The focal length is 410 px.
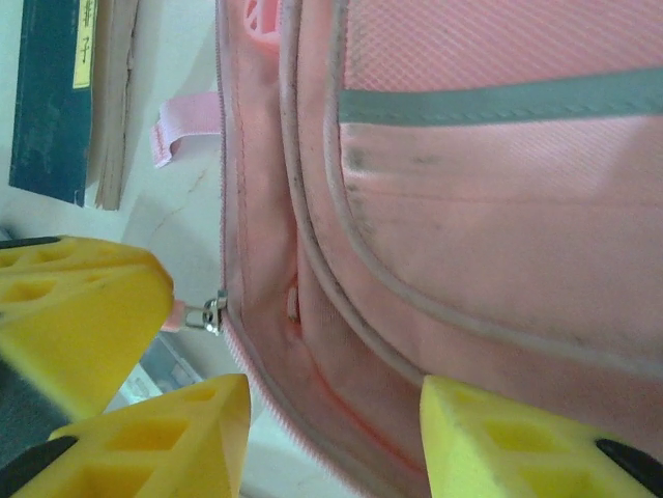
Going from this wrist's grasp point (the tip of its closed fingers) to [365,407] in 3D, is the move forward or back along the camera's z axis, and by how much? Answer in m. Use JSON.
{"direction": "forward", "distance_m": 0.033}

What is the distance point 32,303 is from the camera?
3.66 inches

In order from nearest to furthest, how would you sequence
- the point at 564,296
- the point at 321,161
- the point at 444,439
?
the point at 444,439
the point at 564,296
the point at 321,161

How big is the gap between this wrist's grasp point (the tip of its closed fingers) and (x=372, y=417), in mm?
39

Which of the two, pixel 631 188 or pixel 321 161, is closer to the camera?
pixel 631 188

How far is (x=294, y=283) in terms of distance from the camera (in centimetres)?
14.4

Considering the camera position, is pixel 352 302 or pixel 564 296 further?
pixel 352 302

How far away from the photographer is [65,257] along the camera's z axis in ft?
0.39

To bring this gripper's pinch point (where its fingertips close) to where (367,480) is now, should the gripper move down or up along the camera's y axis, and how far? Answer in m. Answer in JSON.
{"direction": "down", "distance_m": 0.033}

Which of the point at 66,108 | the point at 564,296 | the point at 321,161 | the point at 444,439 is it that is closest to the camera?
the point at 444,439

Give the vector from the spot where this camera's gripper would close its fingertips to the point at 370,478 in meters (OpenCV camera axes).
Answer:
(0.010, 0.033, 0.023)

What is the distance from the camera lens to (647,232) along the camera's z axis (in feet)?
0.28

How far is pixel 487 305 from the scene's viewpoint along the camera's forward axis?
105 mm

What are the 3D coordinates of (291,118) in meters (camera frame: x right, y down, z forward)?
(-0.012, -0.043, 0.134)

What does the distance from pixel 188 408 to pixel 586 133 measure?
102 millimetres

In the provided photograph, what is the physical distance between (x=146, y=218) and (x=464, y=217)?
21.1 cm

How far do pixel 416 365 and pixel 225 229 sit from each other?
0.251ft

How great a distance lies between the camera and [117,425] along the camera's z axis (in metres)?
0.07

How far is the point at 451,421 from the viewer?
0.07m

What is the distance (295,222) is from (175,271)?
129 mm

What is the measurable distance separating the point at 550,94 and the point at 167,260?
0.22 m

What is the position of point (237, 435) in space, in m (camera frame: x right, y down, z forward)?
(-0.019, 0.039, 0.084)

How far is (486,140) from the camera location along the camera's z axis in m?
0.10

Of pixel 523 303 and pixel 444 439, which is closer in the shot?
pixel 444 439

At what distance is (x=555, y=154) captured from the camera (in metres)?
0.09

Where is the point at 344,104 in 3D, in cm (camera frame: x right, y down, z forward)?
(0.4, -4.2, 11.8)
